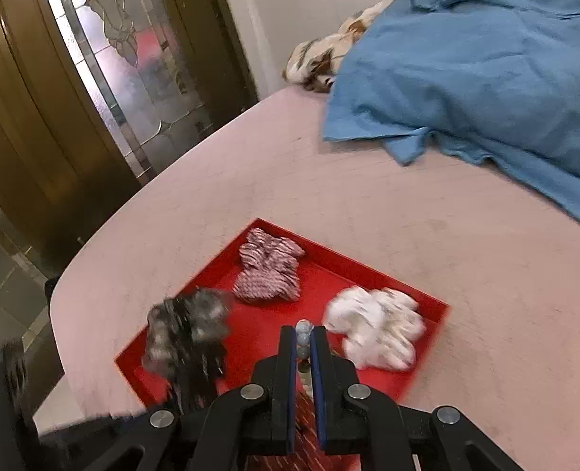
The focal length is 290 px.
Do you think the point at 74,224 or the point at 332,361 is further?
the point at 74,224

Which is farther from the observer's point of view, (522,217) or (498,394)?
(522,217)

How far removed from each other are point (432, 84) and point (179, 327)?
494 millimetres

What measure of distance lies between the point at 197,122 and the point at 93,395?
0.948m

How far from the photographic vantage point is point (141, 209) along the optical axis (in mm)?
515

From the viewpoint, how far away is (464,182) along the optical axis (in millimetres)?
369

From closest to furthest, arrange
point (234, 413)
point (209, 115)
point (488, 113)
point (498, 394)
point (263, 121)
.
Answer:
point (234, 413) → point (498, 394) → point (488, 113) → point (263, 121) → point (209, 115)

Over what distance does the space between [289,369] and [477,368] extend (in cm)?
21.7

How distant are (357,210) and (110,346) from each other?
371 millimetres

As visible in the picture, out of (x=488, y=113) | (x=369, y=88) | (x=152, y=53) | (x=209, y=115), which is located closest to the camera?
(x=488, y=113)

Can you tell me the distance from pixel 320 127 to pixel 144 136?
632mm

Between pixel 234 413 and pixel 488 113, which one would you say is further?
pixel 488 113

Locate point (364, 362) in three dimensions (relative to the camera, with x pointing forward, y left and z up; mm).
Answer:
(213, -60, -102)

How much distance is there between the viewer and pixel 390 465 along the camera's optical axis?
4.5 centimetres

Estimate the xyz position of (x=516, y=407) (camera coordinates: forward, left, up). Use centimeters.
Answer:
(16.2, -20.1, -14.7)

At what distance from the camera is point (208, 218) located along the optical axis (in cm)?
43.0

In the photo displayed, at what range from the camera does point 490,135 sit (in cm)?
36.9

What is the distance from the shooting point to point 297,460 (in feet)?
0.518

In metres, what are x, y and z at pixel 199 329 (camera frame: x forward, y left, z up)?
(0.221, 0.075, -0.076)

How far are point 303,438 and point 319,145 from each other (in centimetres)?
45.6

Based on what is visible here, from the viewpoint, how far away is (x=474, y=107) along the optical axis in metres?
0.355

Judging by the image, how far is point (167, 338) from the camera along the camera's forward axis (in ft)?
0.783

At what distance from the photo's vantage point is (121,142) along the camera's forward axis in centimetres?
78.3
